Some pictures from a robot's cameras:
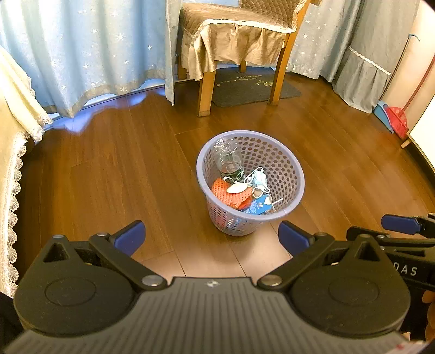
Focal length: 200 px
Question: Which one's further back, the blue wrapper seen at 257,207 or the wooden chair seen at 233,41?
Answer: That's the wooden chair.

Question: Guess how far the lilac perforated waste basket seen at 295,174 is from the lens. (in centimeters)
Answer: The depth is 45.0 cm.

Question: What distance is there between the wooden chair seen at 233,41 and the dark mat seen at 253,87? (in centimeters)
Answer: Approximately 51.0 cm.

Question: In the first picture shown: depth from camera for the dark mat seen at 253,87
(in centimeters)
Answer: Roughly 103.5 cm from the viewpoint.

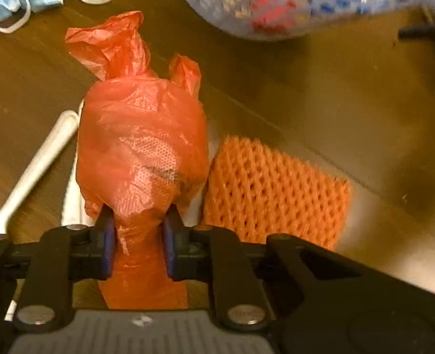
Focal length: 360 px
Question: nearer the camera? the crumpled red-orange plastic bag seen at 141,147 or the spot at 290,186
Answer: The crumpled red-orange plastic bag seen at 141,147 is the nearer one.

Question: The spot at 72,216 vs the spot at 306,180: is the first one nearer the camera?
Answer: Yes.

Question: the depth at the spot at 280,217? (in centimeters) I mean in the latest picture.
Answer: About 22.0 cm from the camera.

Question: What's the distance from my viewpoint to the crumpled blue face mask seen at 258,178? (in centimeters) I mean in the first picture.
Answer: Its depth is about 51.8 cm.

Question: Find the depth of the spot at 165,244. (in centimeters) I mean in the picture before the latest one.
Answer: I'd say 51.9 cm.

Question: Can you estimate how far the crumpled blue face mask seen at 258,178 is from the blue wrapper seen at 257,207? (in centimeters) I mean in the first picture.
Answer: roughly 8.3 cm

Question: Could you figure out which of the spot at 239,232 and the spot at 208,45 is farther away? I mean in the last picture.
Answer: My answer is the spot at 208,45.

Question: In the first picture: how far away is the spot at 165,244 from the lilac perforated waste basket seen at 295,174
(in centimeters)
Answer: Approximately 38.3 cm.

